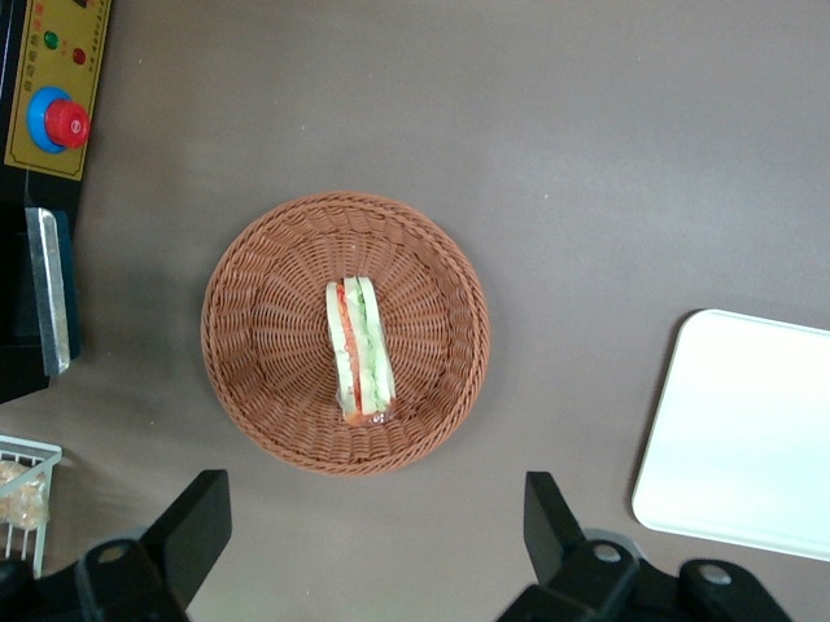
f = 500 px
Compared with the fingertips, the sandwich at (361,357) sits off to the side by 4.0 centimetres left.
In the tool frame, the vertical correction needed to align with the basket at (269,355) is 5.5 centimetres down.
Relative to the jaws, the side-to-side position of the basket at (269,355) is 15.2 centimetres left.
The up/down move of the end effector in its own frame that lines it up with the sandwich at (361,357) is 3.6 centimetres down.
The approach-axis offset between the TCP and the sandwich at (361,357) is 30.8 centimetres.
